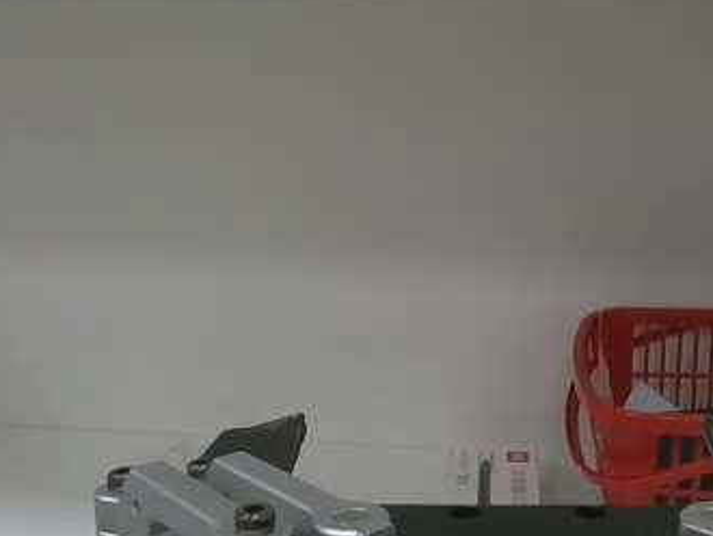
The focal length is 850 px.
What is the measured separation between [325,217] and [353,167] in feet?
0.136

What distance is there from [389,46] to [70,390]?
366mm

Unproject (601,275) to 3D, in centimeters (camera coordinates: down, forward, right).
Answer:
(0.5, 56.7, 16.9)

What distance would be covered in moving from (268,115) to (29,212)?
203 mm

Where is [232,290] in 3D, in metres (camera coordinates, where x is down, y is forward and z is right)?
(0.016, 0.636, -0.088)

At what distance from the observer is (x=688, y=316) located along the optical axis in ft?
1.805

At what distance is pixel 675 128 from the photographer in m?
0.531

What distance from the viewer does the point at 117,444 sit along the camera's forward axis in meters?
0.668

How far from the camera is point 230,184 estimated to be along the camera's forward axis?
615mm

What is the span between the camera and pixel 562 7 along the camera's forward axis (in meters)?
0.529

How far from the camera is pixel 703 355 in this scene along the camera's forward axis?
55.5 cm

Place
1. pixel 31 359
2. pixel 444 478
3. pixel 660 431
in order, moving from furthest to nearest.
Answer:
pixel 31 359 → pixel 444 478 → pixel 660 431

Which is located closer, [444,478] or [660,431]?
[660,431]

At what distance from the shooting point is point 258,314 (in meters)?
0.635

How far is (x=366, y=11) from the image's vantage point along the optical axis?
0.560 m

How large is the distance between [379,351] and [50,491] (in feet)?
0.789

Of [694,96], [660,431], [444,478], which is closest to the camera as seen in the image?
[660,431]

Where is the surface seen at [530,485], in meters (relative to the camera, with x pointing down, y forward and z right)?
(0.136, 0.525, 0.110)

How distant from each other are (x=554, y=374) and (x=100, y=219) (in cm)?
35.0

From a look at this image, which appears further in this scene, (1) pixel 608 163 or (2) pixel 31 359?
(2) pixel 31 359

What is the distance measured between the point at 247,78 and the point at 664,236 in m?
0.305

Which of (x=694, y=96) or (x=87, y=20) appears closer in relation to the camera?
(x=694, y=96)

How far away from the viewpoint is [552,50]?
537 mm
